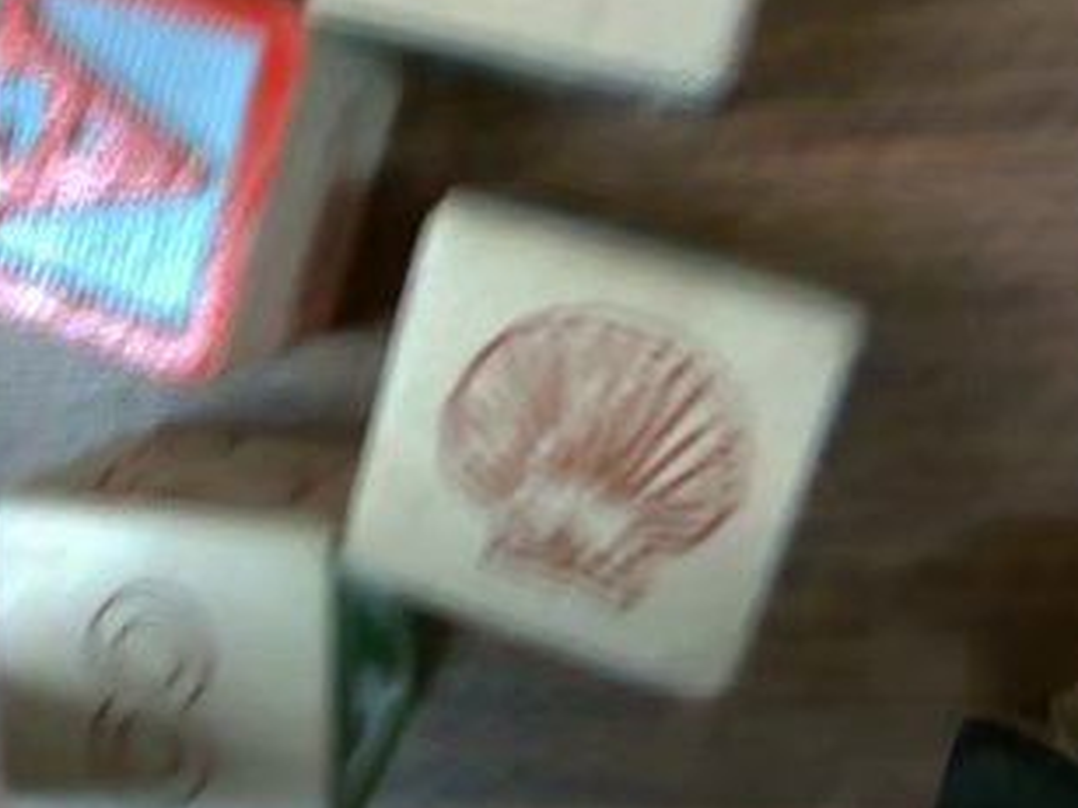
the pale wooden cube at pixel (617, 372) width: 3.0 cm
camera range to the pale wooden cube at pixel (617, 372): 8.1 cm
